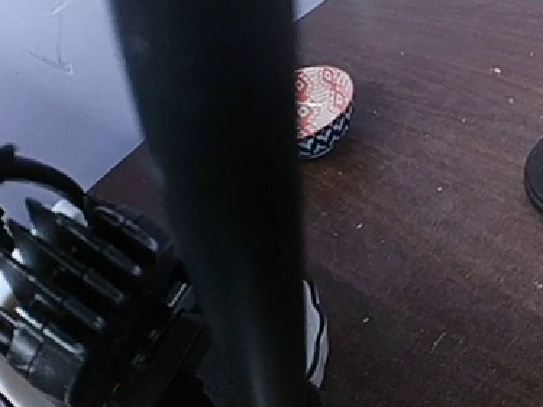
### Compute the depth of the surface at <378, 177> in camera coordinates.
44.3 cm.

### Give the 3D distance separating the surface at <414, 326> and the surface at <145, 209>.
34.2 cm.

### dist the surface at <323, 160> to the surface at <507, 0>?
34.5 cm.

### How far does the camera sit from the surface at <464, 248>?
35.6 cm.

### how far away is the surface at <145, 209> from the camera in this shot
55.6 cm.

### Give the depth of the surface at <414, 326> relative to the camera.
33.3 cm.

